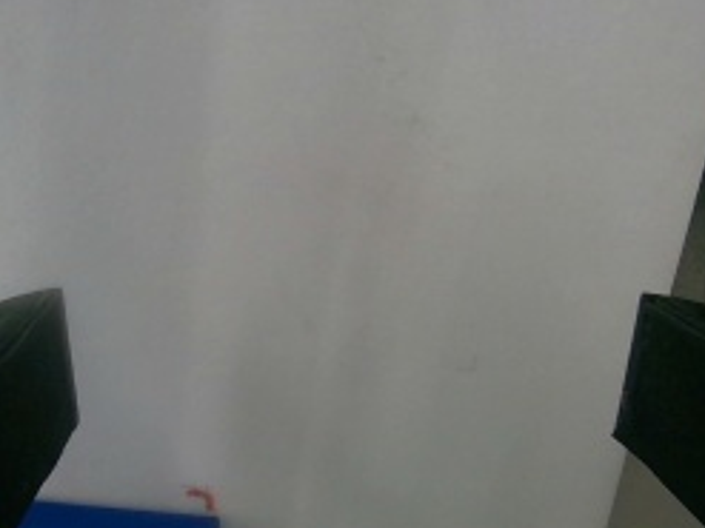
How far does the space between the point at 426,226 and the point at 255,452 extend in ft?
0.311

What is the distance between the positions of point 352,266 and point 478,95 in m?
0.062

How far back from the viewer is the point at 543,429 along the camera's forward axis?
217 millimetres

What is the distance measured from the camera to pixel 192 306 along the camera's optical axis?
0.193 metres

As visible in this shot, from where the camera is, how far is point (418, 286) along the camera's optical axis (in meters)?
0.199

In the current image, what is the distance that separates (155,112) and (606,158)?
13.4cm

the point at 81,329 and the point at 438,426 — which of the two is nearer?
the point at 81,329

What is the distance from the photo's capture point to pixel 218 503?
0.212 m

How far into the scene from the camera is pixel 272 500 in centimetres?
21.4

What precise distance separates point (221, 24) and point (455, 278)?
10.3 centimetres

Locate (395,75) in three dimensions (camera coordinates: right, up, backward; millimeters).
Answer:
(12, 54, -181)

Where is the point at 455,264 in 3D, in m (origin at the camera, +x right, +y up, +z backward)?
(0.031, 0.000, -0.198)

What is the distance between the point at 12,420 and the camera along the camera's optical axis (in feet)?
0.247

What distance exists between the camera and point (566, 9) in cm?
18.2

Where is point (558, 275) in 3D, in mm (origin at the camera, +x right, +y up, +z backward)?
(64, -4, -202)

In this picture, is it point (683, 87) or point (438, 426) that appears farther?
point (438, 426)

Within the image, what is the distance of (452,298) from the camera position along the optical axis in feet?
0.659

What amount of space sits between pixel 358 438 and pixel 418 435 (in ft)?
0.066

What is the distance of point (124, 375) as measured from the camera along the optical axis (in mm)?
196

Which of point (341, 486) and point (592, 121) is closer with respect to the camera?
point (592, 121)

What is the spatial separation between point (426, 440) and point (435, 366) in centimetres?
2.7
